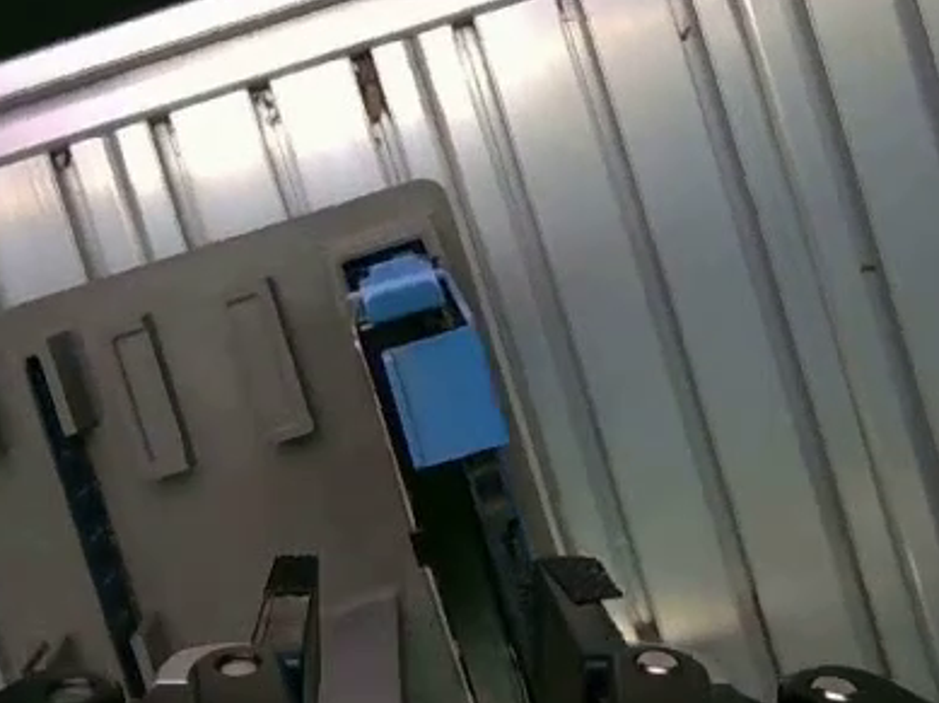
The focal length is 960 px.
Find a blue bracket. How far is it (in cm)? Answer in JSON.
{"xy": [440, 370], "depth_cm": 20.1}
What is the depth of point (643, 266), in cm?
36.1
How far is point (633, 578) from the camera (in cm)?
36.4
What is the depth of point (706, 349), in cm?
35.8
